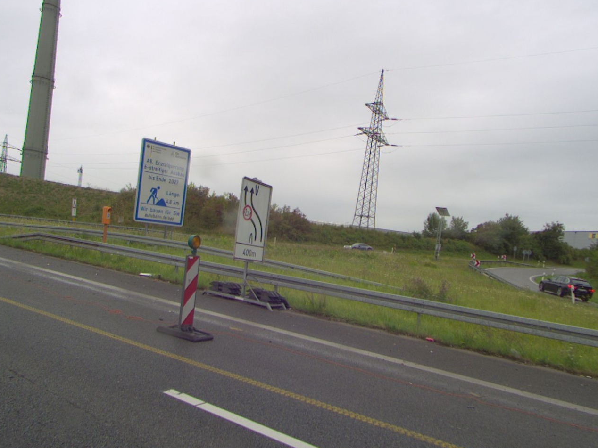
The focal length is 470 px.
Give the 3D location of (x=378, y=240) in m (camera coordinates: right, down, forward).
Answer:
(12.94, 2.55, 76.24)

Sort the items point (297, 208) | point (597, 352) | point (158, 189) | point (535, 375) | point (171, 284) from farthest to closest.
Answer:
point (297, 208) > point (158, 189) > point (171, 284) > point (597, 352) > point (535, 375)

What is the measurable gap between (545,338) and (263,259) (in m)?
6.72

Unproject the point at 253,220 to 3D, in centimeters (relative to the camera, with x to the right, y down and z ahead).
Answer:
(-117, -8, 1193)

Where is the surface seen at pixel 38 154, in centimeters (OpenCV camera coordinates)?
(-4395, -1125, 7760)

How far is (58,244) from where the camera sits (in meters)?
18.7

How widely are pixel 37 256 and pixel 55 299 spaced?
31.3 feet

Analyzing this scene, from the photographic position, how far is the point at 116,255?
58.3 feet

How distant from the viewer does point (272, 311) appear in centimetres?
1080

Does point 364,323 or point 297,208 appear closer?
point 364,323

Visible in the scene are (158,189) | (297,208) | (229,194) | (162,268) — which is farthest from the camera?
(297,208)

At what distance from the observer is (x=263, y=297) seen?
1133 cm

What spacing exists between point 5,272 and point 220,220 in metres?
54.7

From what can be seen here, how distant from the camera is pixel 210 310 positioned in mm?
9516

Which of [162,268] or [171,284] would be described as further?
[162,268]

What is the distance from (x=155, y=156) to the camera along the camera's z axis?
24.4 meters

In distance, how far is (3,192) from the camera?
61196mm

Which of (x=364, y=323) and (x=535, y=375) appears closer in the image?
(x=535, y=375)

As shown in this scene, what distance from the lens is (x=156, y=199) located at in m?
24.6

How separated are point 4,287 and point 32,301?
1.56 meters

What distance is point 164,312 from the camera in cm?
867

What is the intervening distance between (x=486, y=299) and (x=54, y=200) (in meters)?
59.9

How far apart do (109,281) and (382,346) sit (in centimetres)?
766
